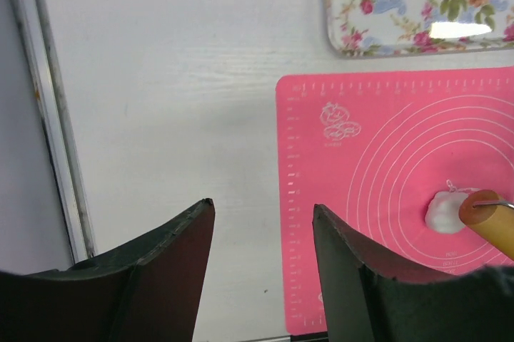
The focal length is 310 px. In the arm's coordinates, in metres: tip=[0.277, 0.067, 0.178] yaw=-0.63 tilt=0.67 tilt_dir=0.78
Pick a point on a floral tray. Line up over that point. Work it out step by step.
Floral tray: pixel (378, 28)
Spot straight below the gripper: (248, 154)
Error right in the picture ~ 0.127 m
Error up in the picture ~ 0.125 m
Picture right, in the arm's axes = (cos(yaw), sin(yaw)) = (cos(-0.63), sin(-0.63)) = (0.808, -0.589)
Picture up, in the arm's axes = (-sin(yaw), cos(yaw)) = (0.589, 0.808)
Move = error right * picture right + error up * picture up = 0.127 * (0.808, -0.589) + 0.125 * (0.589, 0.808) = (0.176, 0.026) m
Goal = tip + move = (0.277, 0.067) + (0.176, 0.026) = (0.453, 0.093) m
Length of the move = sqrt(0.176**2 + 0.026**2) = 0.178 m
Lined up already (within 0.02 m)? 0.178 >= 0.02, so no
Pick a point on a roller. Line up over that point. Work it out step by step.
Roller: pixel (504, 227)
Spot straight below the gripper: (248, 154)
Error right in the picture ~ 0.228 m
Error up in the picture ~ -0.056 m
Picture right, in the arm's axes = (cos(yaw), sin(yaw)) = (cos(-0.63), sin(-0.63)) = (0.808, -0.589)
Picture up, in the arm's axes = (-sin(yaw), cos(yaw)) = (0.589, 0.808)
Move = error right * picture right + error up * picture up = 0.228 * (0.808, -0.589) + (-0.056) * (0.589, 0.808) = (0.151, -0.180) m
Goal = tip + move = (0.277, 0.067) + (0.151, -0.180) = (0.428, -0.113) m
Length of the move = sqrt(0.151**2 + (-0.180)**2) = 0.235 m
Lined up already (within 0.02 m)? 0.235 >= 0.02, so no
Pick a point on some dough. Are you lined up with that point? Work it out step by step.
Dough: pixel (443, 221)
Spot straight below the gripper: (248, 154)
Error right in the picture ~ 0.224 m
Error up in the picture ~ -0.079 m
Picture right, in the arm's axes = (cos(yaw), sin(yaw)) = (cos(-0.63), sin(-0.63)) = (0.808, -0.589)
Picture up, in the arm's axes = (-sin(yaw), cos(yaw)) = (0.589, 0.808)
Move = error right * picture right + error up * picture up = 0.224 * (0.808, -0.589) + (-0.079) * (0.589, 0.808) = (0.134, -0.196) m
Goal = tip + move = (0.277, 0.067) + (0.134, -0.196) = (0.411, -0.129) m
Length of the move = sqrt(0.134**2 + (-0.196)**2) = 0.237 m
Lined up (within 0.02 m)? 0.237 >= 0.02, so no
